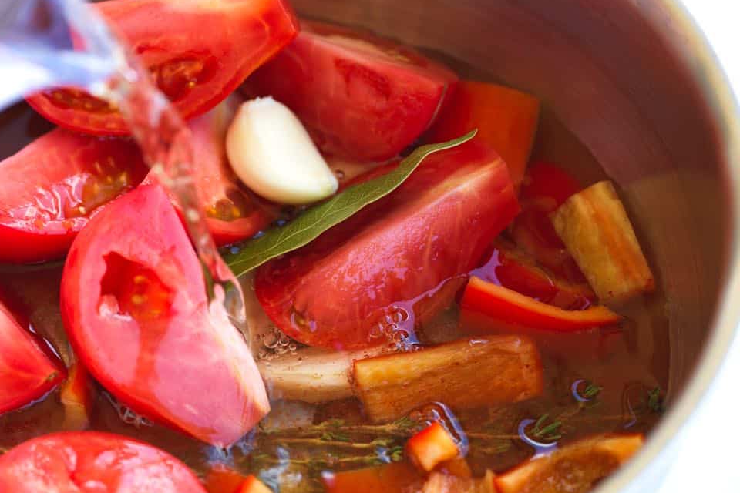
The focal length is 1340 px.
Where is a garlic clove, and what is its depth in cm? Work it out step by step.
Position in the image: (277, 154)
Opposite edges: (237, 112), (320, 199)
Apparent size = sqrt((320 - 237)^2 + (199 - 112)^2) = 120 px
Real size ≈ 3.0 cm
Depth = focal length * real size / apparent size = 1340 * 3.0 / 120 = 33.5 cm
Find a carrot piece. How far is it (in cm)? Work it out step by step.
Position in the image: (449, 376)
Opposite edges: (355, 389), (540, 363)
Apparent size = sqrt((540 - 355)^2 + (389 - 363)^2) = 187 px
Real size ≈ 4.2 cm
Depth = focal length * real size / apparent size = 1340 * 4.2 / 187 = 30.1 cm
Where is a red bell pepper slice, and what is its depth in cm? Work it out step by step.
Position in the image: (529, 310)
Opposite edges: (464, 296), (616, 323)
Apparent size = sqrt((616 - 464)^2 + (323 - 296)^2) = 154 px
Real size ≈ 3.6 cm
Depth = focal length * real size / apparent size = 1340 * 3.6 / 154 = 31.3 cm
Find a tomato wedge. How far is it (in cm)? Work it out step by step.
Position in the image: (156, 321)
Opposite edges: (95, 216), (228, 444)
Apparent size = sqrt((228 - 95)^2 + (444 - 216)^2) = 264 px
Real size ≈ 5.7 cm
Depth = focal length * real size / apparent size = 1340 * 5.7 / 264 = 28.9 cm
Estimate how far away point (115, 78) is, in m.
0.28
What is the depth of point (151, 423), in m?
0.30
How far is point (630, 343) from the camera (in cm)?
31.1
